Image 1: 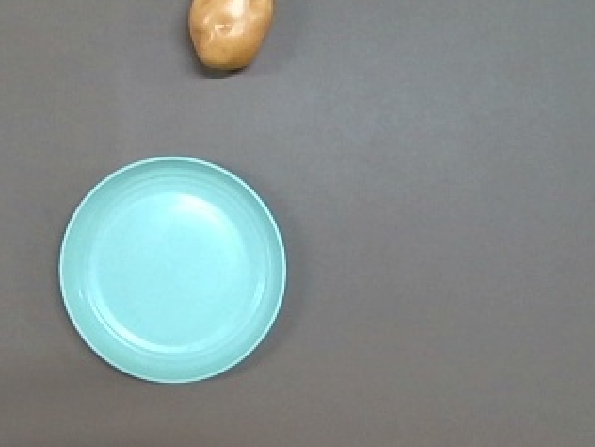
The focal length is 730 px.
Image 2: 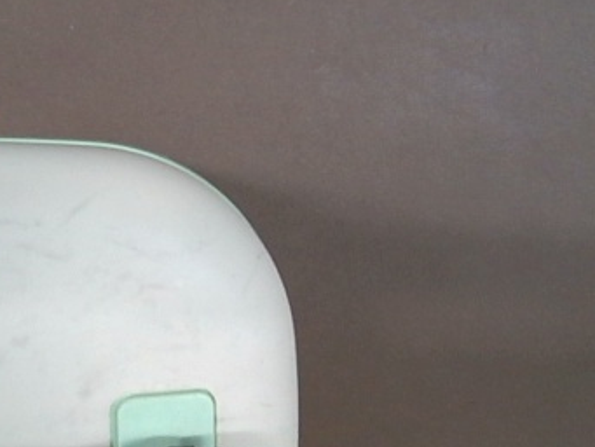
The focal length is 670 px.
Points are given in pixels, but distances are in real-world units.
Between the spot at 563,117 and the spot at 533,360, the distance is 13.9 cm.
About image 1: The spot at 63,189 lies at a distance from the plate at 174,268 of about 12.2 cm.
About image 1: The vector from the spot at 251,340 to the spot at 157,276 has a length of 10.2 cm.
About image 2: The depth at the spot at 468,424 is 39.4 cm.
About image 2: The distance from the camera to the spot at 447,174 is 37.1 cm.
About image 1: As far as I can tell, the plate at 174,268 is 64.4 cm from the camera.
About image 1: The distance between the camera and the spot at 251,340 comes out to 63.8 cm.
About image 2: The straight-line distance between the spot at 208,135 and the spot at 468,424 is 22.3 cm.
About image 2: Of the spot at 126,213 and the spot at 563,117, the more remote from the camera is the spot at 563,117.
